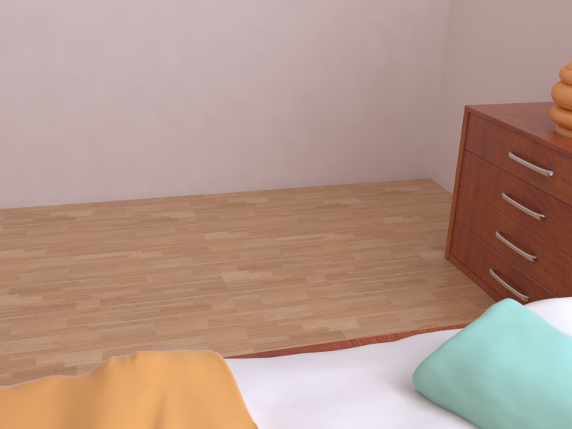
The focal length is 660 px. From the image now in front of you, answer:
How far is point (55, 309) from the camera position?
7.15 ft

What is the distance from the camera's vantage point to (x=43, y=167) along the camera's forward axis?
2.93 m

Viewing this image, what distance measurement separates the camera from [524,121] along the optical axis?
2215mm

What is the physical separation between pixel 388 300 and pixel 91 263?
3.65 ft

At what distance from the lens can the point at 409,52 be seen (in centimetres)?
323

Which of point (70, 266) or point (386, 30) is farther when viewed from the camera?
point (386, 30)

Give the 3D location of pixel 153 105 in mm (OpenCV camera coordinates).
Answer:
(-600, -494, 2968)

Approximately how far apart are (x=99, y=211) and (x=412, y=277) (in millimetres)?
1421

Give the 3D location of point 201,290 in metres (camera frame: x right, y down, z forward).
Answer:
(-0.30, 0.27, 2.33)

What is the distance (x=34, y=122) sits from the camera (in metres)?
2.84

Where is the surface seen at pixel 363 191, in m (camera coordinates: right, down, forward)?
(0.39, -0.11, 3.32)

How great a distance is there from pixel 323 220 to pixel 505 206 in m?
0.92

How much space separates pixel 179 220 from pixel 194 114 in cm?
51

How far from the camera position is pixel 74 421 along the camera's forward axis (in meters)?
1.20

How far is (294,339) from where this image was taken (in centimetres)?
207

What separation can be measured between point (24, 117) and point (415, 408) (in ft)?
7.26

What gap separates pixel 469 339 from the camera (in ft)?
4.34

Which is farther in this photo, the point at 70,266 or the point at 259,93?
the point at 259,93

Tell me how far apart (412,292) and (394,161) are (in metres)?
1.21

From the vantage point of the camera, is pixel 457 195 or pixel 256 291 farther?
pixel 457 195

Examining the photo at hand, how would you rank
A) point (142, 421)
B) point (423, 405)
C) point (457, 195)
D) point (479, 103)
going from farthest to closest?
point (479, 103)
point (457, 195)
point (423, 405)
point (142, 421)

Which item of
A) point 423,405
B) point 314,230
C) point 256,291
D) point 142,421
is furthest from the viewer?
point 314,230

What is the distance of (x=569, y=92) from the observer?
1.99 meters
